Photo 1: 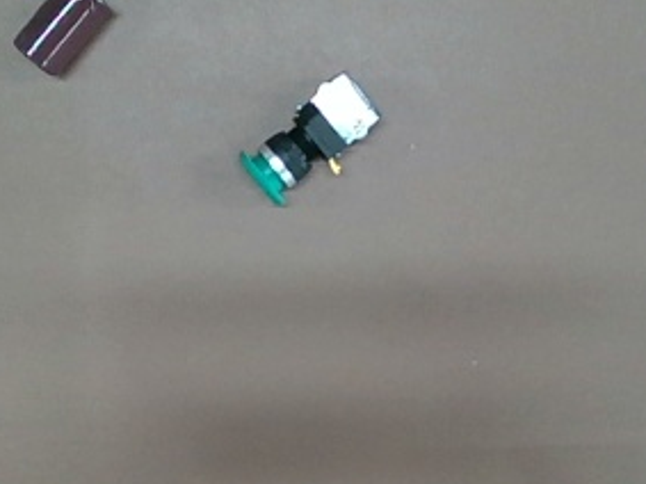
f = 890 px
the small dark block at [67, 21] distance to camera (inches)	19.2
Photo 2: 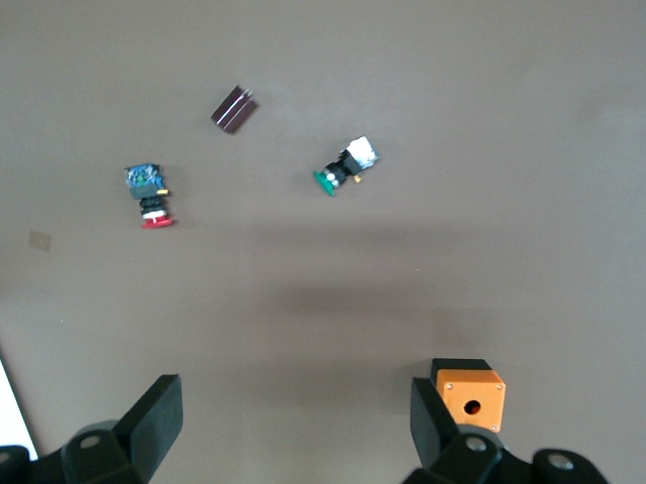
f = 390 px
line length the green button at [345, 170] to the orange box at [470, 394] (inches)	12.8
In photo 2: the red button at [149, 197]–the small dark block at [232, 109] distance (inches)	6.0
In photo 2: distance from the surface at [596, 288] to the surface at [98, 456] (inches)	23.6
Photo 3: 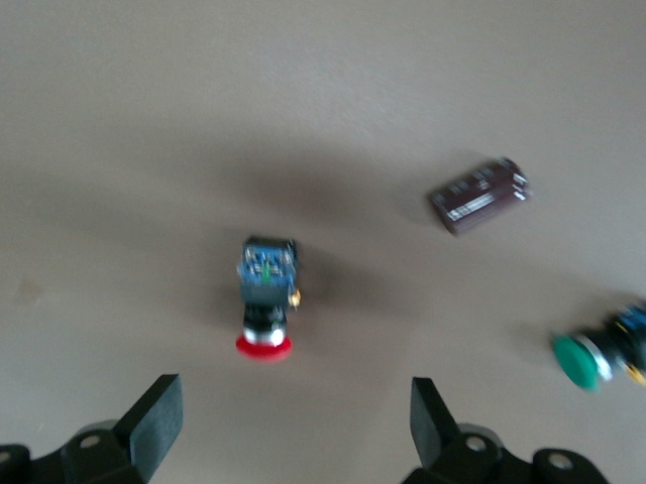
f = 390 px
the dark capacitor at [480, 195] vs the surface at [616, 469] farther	surface at [616, 469]
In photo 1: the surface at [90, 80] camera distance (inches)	20.1
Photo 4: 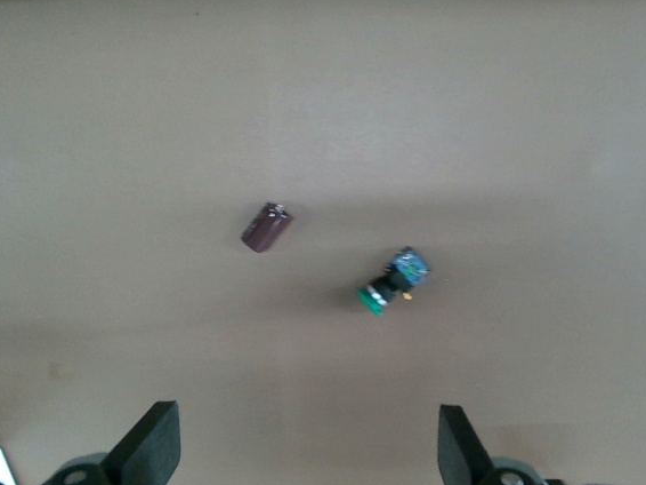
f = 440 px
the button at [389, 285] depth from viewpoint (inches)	18.9
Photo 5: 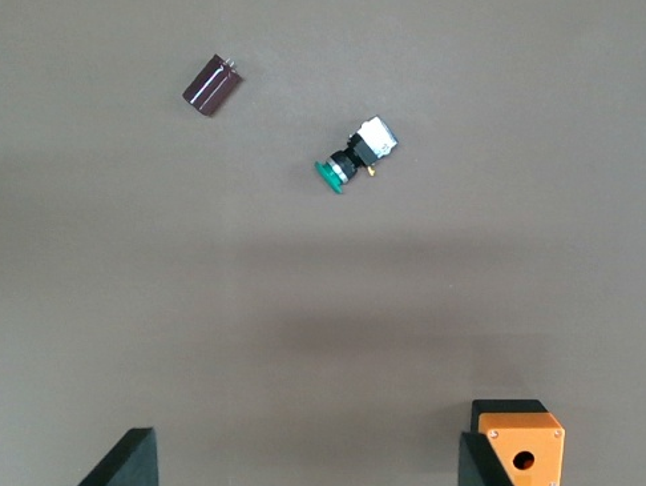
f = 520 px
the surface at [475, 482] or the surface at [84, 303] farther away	surface at [84, 303]
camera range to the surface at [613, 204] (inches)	20.1
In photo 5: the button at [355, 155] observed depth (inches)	19.4
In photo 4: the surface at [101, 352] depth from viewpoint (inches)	21.2
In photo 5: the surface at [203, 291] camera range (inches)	21.4
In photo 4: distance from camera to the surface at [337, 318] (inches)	20.1
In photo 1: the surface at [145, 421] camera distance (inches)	21.1
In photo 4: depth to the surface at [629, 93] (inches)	17.6
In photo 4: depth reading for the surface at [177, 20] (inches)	18.5
